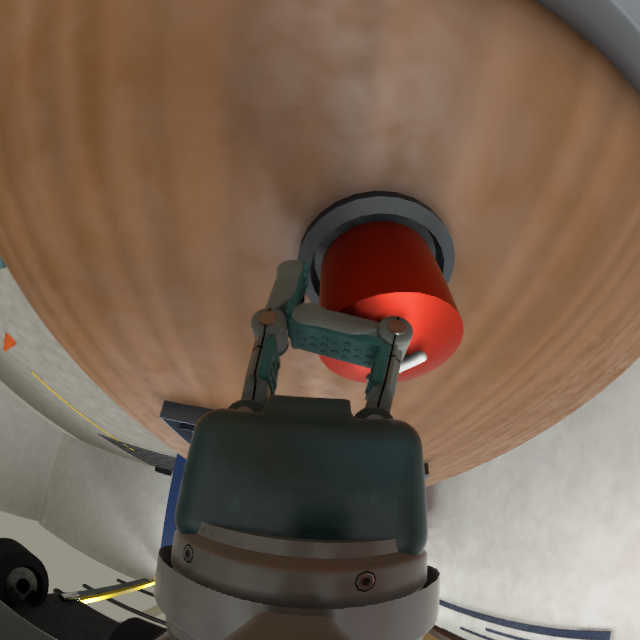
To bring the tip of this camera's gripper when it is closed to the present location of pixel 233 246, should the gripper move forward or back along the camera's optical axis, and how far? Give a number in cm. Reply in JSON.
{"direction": "forward", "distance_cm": 3.6}

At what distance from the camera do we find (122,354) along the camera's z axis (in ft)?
0.845

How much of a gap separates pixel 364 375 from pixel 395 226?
0.076m

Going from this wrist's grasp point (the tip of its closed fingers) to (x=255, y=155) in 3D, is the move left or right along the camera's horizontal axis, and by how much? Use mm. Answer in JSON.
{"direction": "left", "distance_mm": 32}

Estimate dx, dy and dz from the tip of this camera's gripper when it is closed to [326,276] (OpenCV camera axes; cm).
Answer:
(0.3, -0.8, 1.1)

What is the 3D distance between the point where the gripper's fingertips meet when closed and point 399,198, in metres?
0.061

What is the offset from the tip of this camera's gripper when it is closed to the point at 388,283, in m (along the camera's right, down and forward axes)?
(0.025, 0.000, -0.020)

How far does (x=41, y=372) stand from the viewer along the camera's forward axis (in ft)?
9.101

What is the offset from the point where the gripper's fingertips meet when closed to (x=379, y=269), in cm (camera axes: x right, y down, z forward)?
(2.3, -0.7, -1.4)

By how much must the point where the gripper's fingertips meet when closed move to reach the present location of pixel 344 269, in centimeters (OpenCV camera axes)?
(1.0, -0.9, -0.2)

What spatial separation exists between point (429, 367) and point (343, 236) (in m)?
0.079

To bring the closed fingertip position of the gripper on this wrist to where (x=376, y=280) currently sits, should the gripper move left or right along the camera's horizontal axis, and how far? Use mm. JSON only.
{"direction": "right", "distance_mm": 21}

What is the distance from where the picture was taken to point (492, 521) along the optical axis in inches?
114.58

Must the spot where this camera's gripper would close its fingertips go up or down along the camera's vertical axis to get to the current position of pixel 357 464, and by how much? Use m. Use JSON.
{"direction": "down", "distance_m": 0.044}

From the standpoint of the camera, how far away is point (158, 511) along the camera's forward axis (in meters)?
7.477

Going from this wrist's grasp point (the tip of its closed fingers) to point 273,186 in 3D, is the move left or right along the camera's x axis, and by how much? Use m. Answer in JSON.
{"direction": "left", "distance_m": 0.024}

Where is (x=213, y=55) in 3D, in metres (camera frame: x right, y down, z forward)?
(-0.047, -0.118, 0.073)

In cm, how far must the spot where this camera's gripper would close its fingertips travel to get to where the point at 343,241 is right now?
3.1

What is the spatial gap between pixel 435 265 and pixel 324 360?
0.227 feet

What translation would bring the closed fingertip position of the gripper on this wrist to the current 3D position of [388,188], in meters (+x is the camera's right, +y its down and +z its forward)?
(0.035, -0.054, 0.006)
